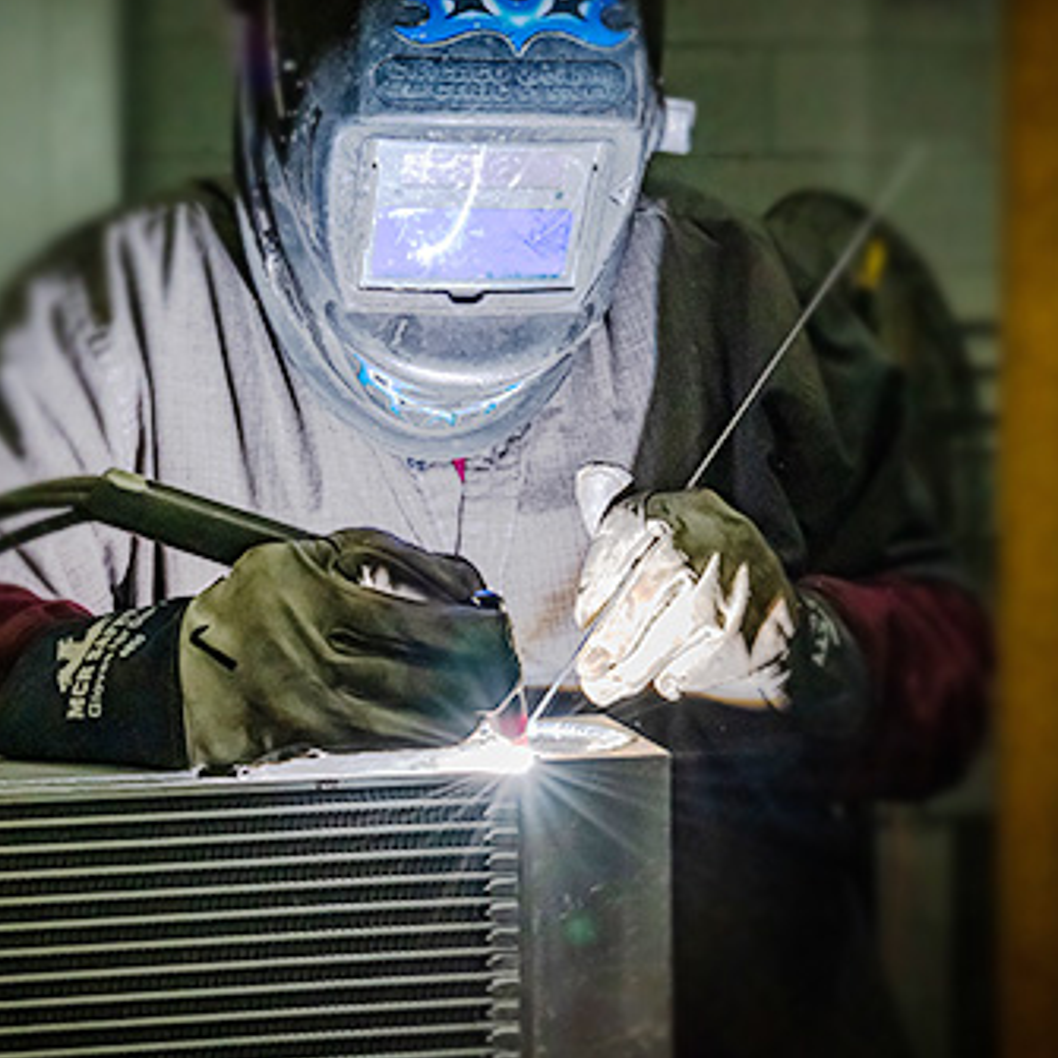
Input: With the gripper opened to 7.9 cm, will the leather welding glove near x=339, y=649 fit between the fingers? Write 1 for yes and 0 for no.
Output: 0
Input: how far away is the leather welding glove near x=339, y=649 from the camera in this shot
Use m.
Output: 0.885
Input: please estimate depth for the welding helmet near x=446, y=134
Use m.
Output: 0.909
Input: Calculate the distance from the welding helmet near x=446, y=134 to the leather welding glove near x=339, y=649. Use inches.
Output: 10.6
